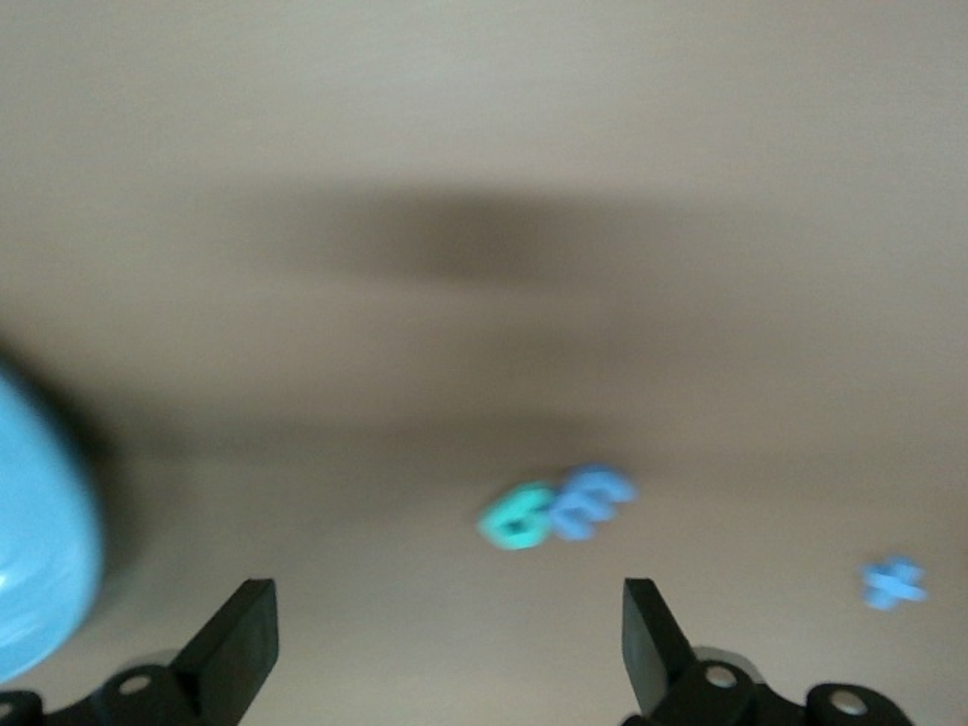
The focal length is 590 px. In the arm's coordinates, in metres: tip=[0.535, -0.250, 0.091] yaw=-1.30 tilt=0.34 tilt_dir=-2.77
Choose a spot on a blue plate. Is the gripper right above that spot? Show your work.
Blue plate: pixel (37, 530)
Going straight down, the gripper lands at: (455, 419)
Gap right in the picture ≈ -0.187 m
Gap up in the picture ≈ -0.042 m
Picture right, in the arm's axes = (cos(yaw), sin(yaw)) = (cos(-1.30), sin(-1.30)) = (0.267, -0.964)
Picture up, in the arm's axes = (-sin(yaw), cos(yaw)) = (0.964, 0.267)
Move = gap right * picture right + gap up * picture up = -0.187 * (0.267, -0.964) + (-0.042) * (0.964, 0.267) = (-0.090, 0.169) m
Target = tip + move = (0.535, -0.250) + (-0.090, 0.169) = (0.445, -0.081) m
Distance to move = sqrt((-0.090)^2 + 0.169^2) = 0.191 m
Lined up (within 0.02 m)? 0.191 >= 0.02, so no
